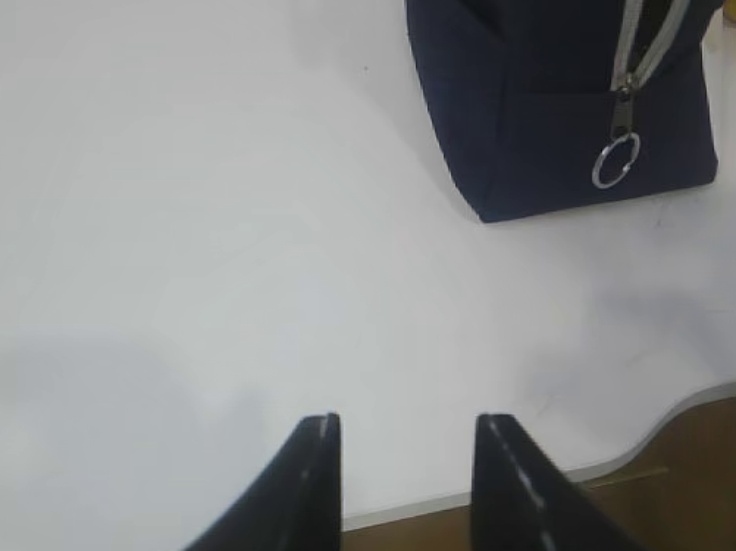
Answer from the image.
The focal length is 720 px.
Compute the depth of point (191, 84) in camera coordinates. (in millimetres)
541 millimetres.
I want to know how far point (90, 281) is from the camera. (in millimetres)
432 millimetres.
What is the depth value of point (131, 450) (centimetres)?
36.0 centimetres.
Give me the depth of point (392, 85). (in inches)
20.3 inches.
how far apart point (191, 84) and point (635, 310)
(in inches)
14.0 inches.
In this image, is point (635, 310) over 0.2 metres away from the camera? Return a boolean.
True
